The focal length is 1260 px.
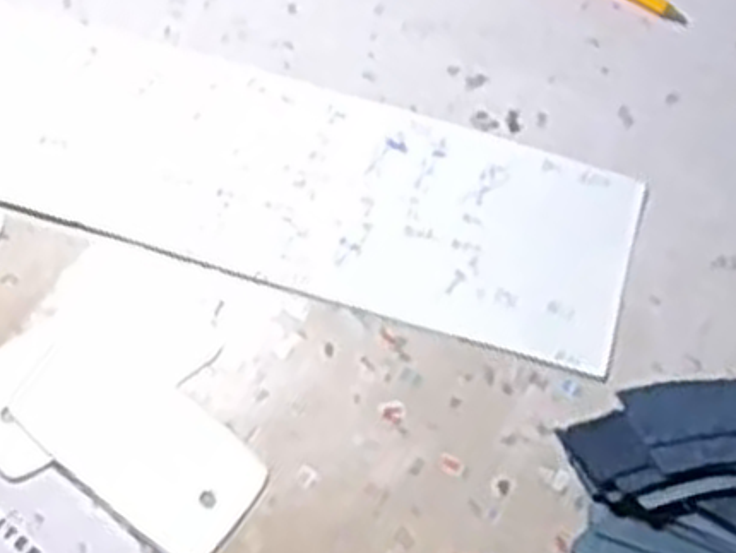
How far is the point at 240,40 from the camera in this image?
56.7cm

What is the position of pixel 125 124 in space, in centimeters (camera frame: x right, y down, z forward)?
(-10.8, -6.8, 55.4)

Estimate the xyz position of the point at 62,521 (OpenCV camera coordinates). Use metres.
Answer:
(-0.121, 0.097, 0.502)

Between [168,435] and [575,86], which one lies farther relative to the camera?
[575,86]

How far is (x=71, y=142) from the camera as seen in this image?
21.64 inches

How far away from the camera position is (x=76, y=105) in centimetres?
55.5

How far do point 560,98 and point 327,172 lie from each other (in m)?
0.112

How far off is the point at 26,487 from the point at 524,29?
298 mm

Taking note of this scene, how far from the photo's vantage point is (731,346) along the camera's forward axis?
1.779 ft

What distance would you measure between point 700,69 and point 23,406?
1.096ft

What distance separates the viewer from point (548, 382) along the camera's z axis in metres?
0.533

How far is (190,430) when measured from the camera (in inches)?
20.33

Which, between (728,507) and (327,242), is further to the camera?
(327,242)

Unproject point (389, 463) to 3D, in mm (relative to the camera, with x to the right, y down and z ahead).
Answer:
(8, 74, 517)

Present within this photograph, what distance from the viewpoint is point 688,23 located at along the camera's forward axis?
0.587 metres

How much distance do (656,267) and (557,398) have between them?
0.073 metres

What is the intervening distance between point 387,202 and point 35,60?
0.569 ft

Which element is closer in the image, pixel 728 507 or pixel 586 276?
pixel 728 507

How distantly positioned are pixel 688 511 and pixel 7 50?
0.349 metres

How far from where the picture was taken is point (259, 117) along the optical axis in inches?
21.92

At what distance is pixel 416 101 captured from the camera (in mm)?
566
